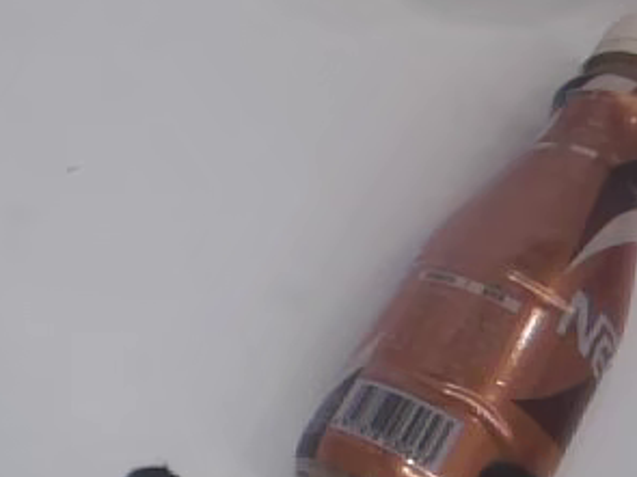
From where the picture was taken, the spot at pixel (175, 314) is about 29.7 cm away.
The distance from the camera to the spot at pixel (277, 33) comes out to 33.4 cm.
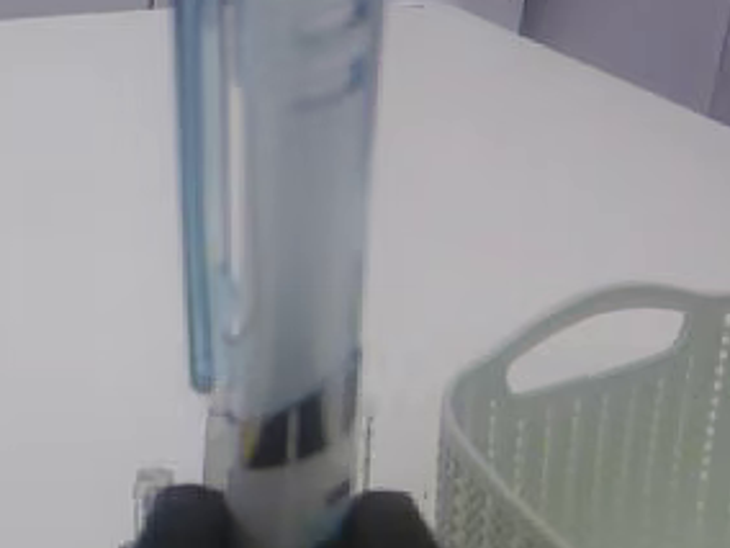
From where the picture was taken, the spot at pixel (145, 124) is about 70.9 cm away.
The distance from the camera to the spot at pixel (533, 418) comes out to 34.4 cm.
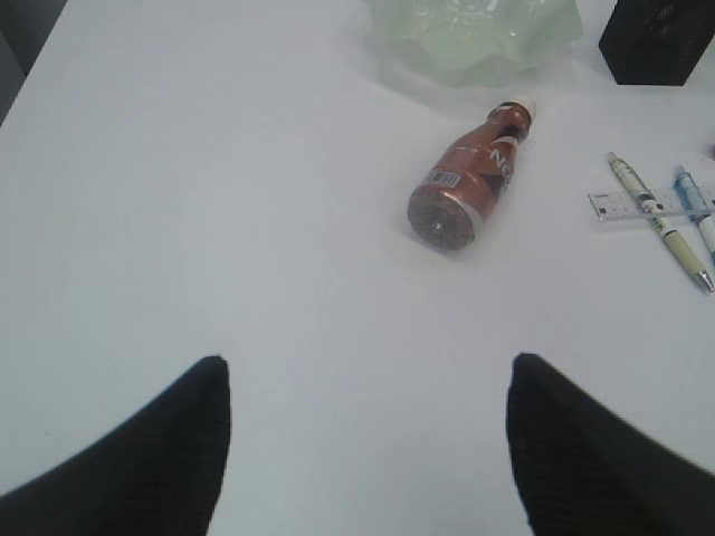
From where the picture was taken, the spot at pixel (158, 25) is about 58.9 cm away.
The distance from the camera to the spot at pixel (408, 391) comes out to 35.4 cm.
